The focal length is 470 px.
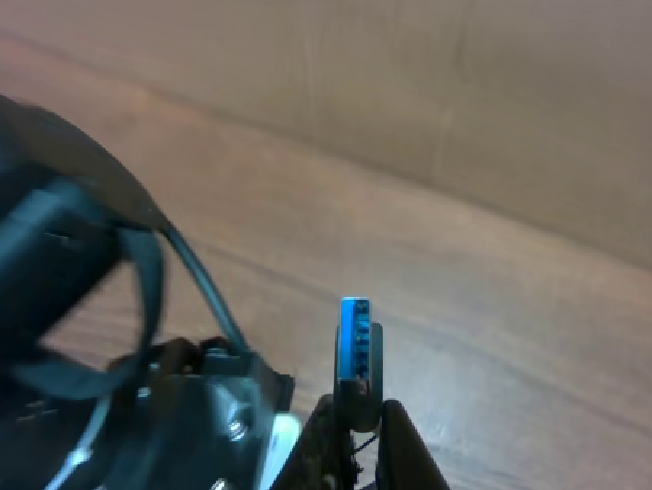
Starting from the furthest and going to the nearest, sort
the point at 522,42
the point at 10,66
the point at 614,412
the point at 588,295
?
the point at 10,66, the point at 588,295, the point at 614,412, the point at 522,42

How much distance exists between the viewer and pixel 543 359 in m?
0.440

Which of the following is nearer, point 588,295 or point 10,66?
point 588,295

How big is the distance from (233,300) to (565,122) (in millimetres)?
356

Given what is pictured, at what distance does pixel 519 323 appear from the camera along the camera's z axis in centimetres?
45.7

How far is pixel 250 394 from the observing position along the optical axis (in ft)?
0.567

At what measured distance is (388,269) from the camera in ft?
1.624

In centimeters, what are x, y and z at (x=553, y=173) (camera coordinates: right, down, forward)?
(22.0, -6.9, 43.4)

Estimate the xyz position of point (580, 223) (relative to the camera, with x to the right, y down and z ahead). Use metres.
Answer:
(0.269, -0.023, 0.473)

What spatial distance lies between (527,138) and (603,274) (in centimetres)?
18.0

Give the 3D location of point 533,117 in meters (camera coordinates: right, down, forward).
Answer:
(0.180, -0.110, 0.390)

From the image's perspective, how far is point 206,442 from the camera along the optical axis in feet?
0.554

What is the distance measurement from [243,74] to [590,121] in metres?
0.358

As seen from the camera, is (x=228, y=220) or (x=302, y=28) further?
(x=228, y=220)

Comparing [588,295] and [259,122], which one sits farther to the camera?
[259,122]

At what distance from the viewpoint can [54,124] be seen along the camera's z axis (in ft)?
0.523

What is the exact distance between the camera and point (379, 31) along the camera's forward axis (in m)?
0.394

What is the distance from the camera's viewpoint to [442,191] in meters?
0.531

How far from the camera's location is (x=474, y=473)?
15.90 inches

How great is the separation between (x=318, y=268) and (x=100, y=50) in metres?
0.402

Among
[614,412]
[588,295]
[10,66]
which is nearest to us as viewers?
[614,412]

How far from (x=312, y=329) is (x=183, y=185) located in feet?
0.756

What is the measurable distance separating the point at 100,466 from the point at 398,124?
396 millimetres
